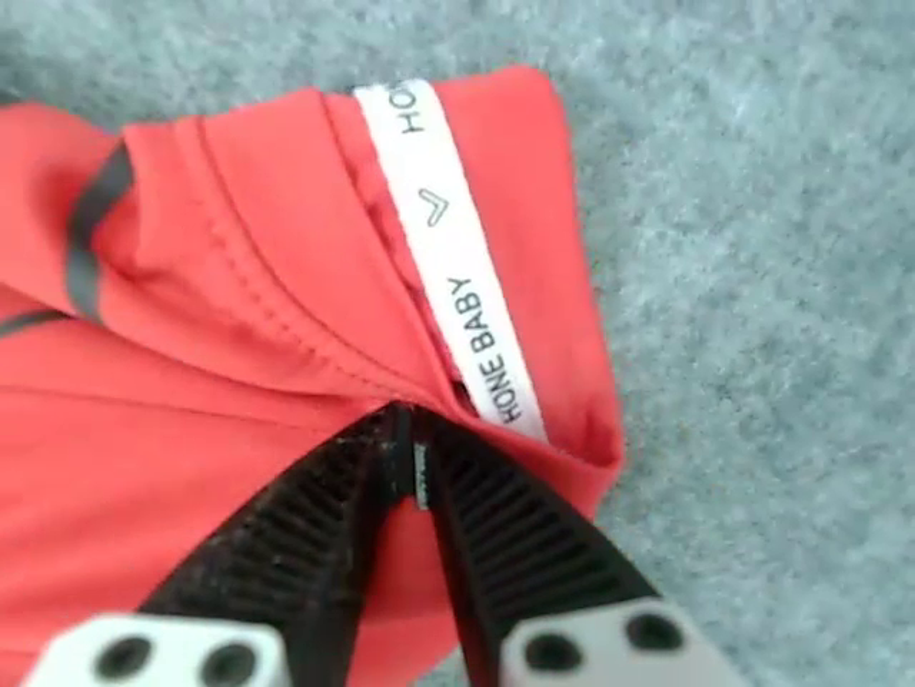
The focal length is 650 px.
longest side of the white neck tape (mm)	63
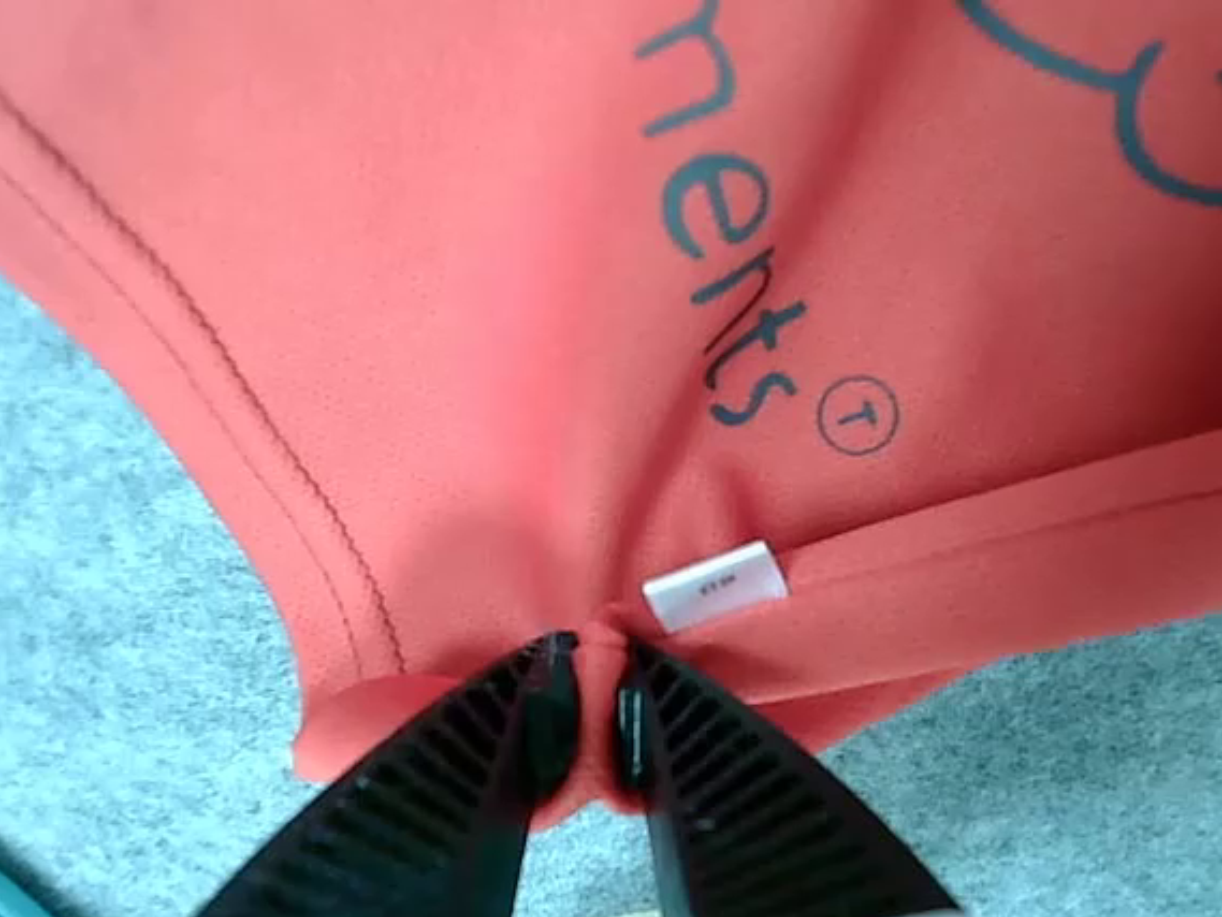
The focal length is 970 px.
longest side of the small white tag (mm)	20
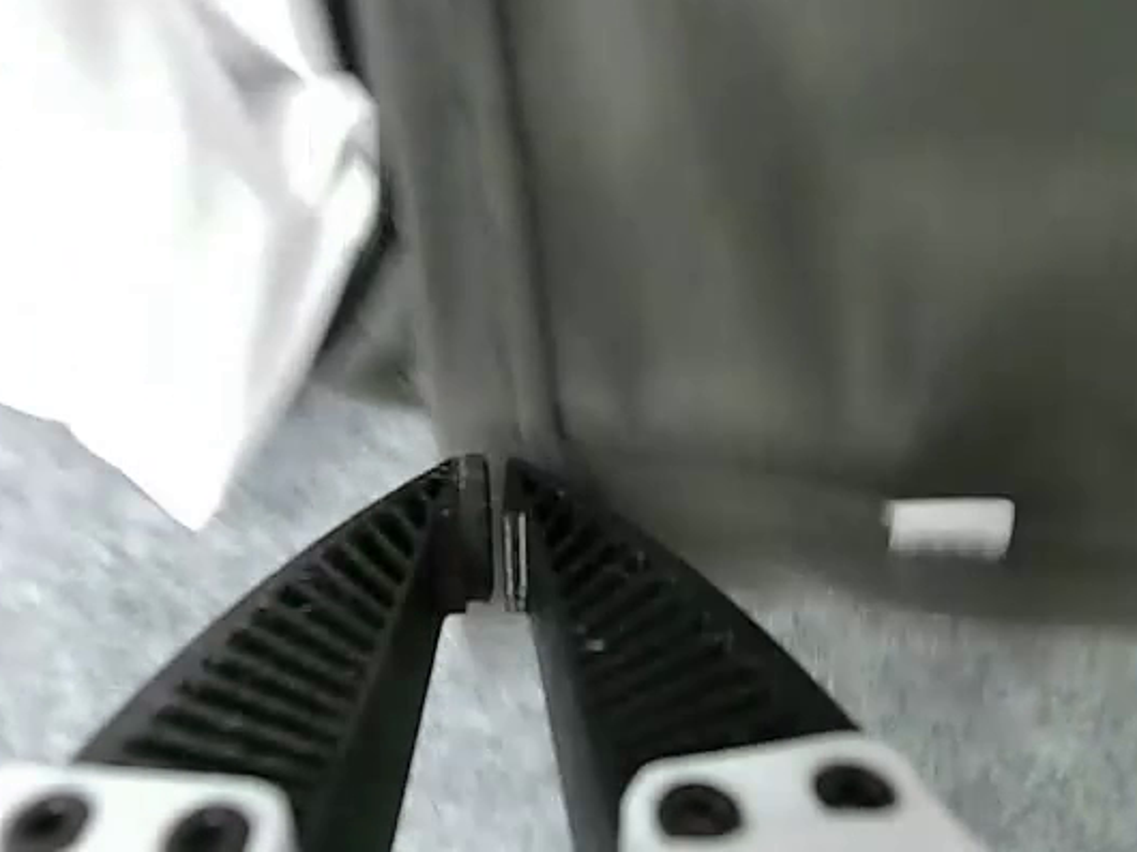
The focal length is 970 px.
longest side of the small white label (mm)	17
